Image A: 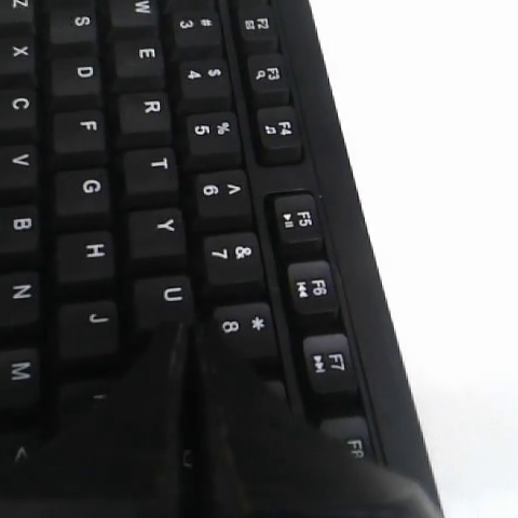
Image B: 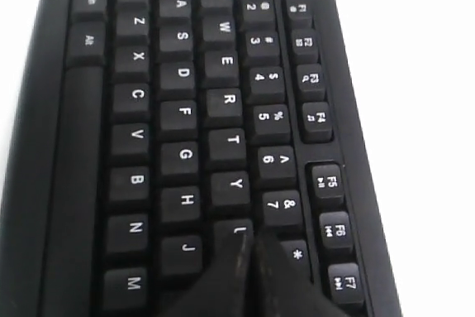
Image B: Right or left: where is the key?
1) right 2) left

2) left

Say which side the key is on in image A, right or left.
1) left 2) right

1) left

